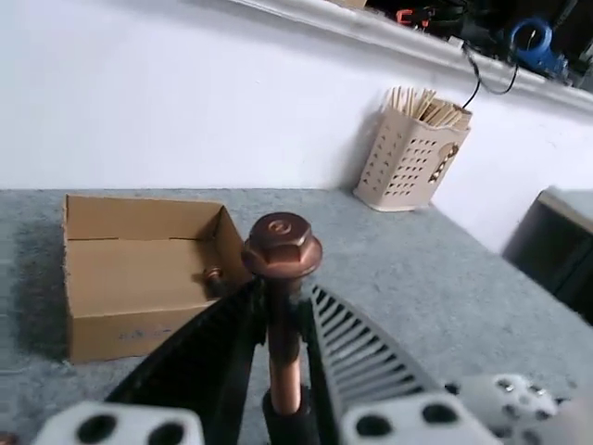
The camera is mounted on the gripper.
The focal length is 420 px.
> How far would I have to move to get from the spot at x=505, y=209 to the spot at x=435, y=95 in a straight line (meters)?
0.469 meters
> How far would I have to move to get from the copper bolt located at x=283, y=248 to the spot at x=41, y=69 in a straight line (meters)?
0.409 meters
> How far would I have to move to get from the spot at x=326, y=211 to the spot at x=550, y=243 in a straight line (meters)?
0.973 meters
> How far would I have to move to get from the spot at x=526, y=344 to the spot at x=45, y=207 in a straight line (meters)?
0.577 meters
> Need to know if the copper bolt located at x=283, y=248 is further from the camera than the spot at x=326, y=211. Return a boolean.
false
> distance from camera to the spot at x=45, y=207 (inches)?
17.7 inches
